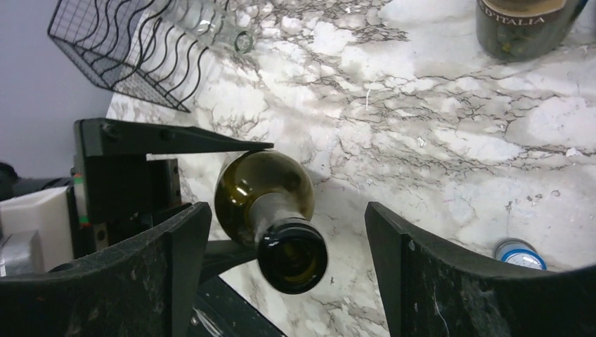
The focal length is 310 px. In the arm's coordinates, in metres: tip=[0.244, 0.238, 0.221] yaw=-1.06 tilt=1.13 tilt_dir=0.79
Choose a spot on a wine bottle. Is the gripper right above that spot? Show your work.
Wine bottle: at (263, 189)
Spot straight below the gripper: (288, 209)
Offset right in the picture ≈ -0.038 m
Offset up in the picture ≈ 0.016 m
Picture right, in the arm's axes = (cos(yaw), sin(yaw)) = (cos(-1.06), sin(-1.06)) = (0.489, -0.872)
Picture up, in the arm's axes = (-sin(yaw), cos(yaw)) = (0.872, 0.489)
Move = offset right × picture right + offset up × picture up = -0.038 × (0.489, -0.872) + 0.016 × (0.872, 0.489) = (-0.005, 0.041) m
Goal = tip + move = (0.244, 0.238) + (-0.005, 0.041) = (0.239, 0.279) m
Distance to move = √((-0.005)² + 0.041²) = 0.041 m
Lined up (within 0.02 m)? 0.041 ≥ 0.02, so no
